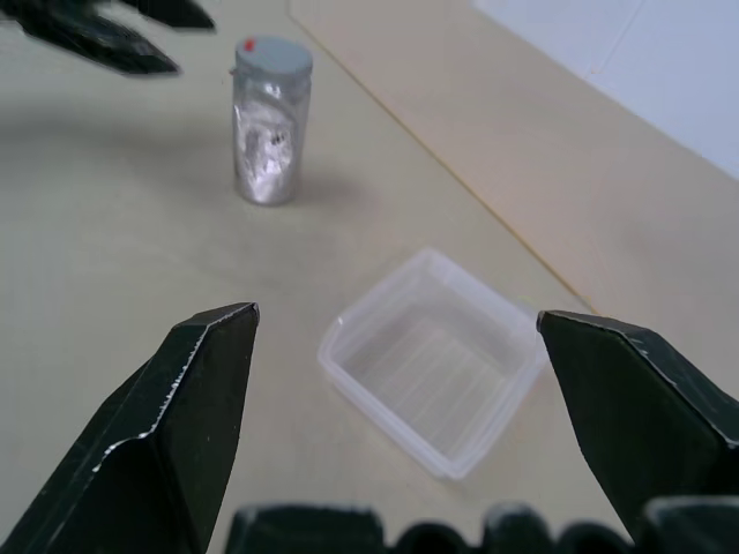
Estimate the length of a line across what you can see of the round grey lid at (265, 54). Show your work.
True size ≈ 4.6 cm
Opposite edges: (237, 48), (311, 65)
Size in pixels = sqrt((311 - 237)^2 + (65 - 48)^2) = 76 px
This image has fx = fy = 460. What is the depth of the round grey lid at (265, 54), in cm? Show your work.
Distance = focal length * true size / size in pixels = 460 * 4.6 / 76 = 27.8 cm
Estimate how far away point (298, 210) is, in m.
0.360
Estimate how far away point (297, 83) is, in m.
0.288
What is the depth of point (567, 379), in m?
0.092
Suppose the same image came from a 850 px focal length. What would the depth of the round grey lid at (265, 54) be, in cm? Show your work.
Distance = focal length * true size / size in pixels = 850 * 4.6 / 76 = 51.4 cm
